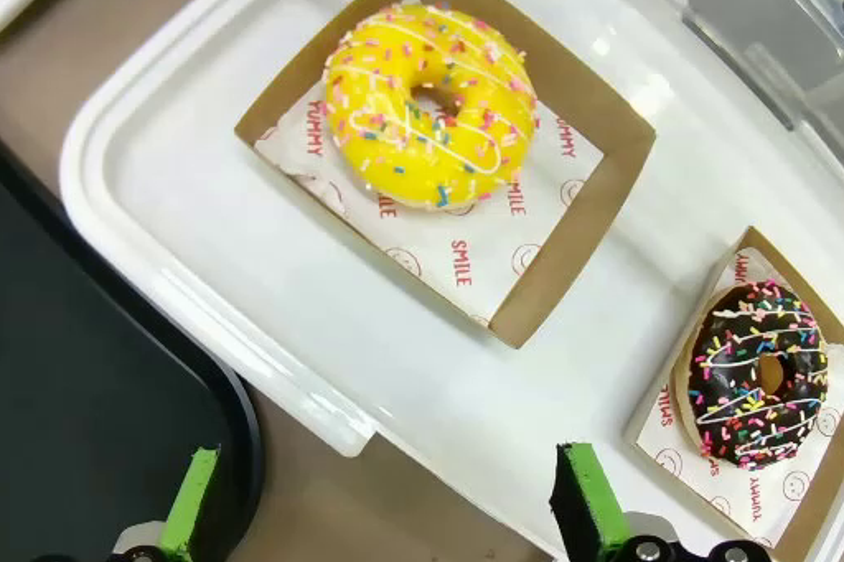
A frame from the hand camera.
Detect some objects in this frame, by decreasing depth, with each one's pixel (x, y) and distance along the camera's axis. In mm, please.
- yellow frosted donut: [432, 107]; 249 mm
- chocolate frosted donut: [757, 384]; 247 mm

